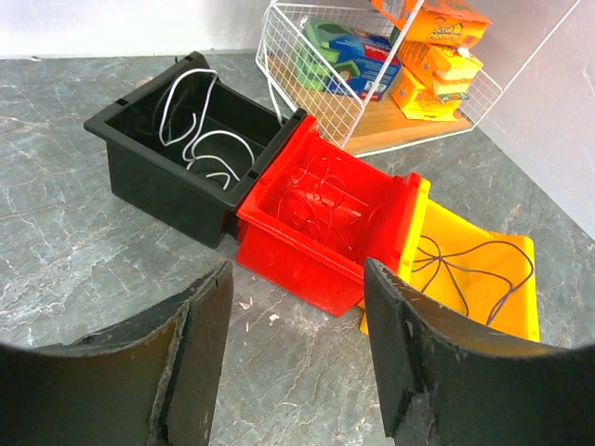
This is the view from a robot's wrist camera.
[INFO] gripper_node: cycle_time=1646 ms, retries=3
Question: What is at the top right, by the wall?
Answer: It is a white wire rack holding colorful boxes.

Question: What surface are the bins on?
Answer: They are on a gray, marbled-looking surface.

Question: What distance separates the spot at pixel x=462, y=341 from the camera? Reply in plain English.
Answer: Approximately 0.069m.

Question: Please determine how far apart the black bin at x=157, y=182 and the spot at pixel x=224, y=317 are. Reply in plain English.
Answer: Around 0.173m, point to point.

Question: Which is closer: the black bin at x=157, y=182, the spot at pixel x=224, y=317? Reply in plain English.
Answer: The spot at pixel x=224, y=317 is in front.

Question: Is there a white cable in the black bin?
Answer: Yes, a white cable is in the black bin.

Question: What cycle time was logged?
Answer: 1646 ms

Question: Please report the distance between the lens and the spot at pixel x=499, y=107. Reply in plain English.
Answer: Approximately 0.608m.

